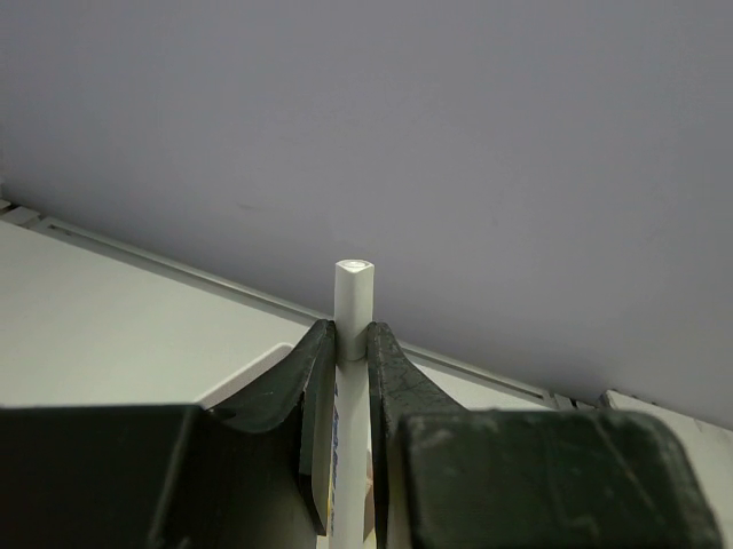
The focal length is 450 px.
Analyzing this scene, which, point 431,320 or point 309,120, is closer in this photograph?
point 309,120

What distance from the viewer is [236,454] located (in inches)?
1.81

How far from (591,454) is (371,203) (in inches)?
17.04

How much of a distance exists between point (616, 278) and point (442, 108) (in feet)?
0.853

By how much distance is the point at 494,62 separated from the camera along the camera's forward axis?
384 millimetres

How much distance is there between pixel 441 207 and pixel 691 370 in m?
0.366

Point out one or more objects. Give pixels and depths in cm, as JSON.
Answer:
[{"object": "pen", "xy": [352, 302], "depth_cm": 13.4}]

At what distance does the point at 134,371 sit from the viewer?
334 millimetres

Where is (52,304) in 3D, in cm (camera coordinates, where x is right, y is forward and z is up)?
(-25.6, 35.8, -1.9)

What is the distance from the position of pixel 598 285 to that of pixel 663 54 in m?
0.224

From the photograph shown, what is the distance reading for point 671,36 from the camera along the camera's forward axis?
0.364 m

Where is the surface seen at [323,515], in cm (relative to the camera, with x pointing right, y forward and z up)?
(-1.1, 10.1, -5.3)

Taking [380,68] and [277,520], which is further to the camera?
[380,68]

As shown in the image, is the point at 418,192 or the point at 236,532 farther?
the point at 418,192

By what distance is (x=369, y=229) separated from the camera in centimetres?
46.9

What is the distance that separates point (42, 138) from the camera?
0.449 m

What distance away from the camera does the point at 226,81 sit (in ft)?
1.339

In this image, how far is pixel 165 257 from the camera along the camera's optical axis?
19.22 inches
